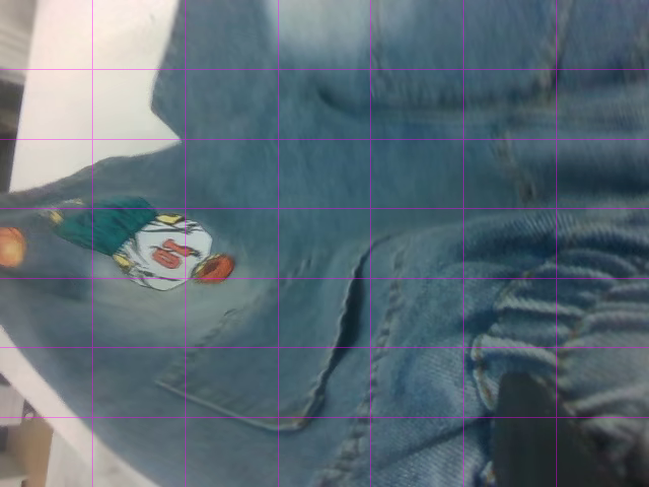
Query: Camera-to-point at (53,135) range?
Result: ~71.9 centimeters
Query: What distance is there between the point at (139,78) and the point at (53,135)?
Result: ~21.3 centimeters
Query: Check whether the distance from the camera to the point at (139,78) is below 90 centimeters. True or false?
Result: true
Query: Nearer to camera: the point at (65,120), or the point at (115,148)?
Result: the point at (115,148)
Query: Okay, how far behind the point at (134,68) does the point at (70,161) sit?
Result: ~9.9 centimeters
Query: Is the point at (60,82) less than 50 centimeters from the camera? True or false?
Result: false
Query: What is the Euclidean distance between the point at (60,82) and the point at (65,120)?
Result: ~5.3 centimeters
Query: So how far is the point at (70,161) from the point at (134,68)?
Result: ~15.7 centimeters
